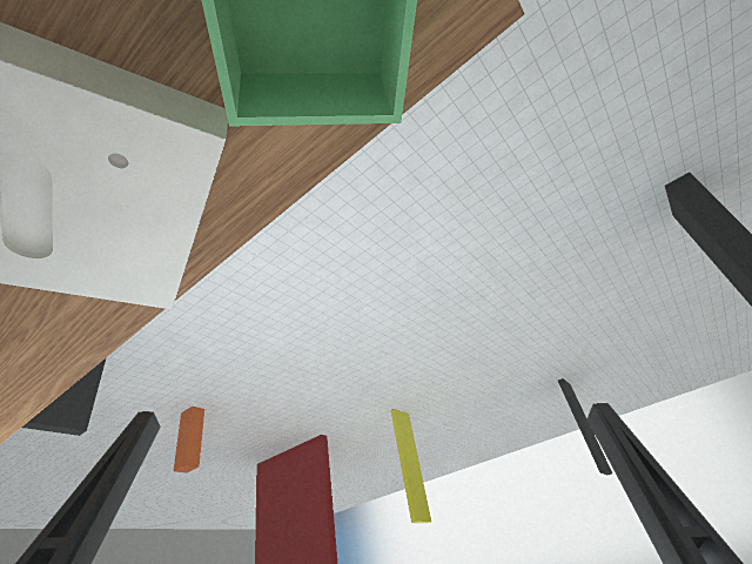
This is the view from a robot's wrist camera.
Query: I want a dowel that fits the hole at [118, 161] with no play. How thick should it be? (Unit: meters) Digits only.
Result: 0.013
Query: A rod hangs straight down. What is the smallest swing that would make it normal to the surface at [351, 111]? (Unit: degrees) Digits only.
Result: 87
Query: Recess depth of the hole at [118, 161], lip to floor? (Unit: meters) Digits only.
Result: 0.005
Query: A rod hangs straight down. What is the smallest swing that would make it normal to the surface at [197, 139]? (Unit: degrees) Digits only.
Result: 0
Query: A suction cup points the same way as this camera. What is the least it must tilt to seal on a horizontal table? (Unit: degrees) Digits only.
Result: 52
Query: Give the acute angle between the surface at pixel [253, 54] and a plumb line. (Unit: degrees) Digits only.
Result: 90
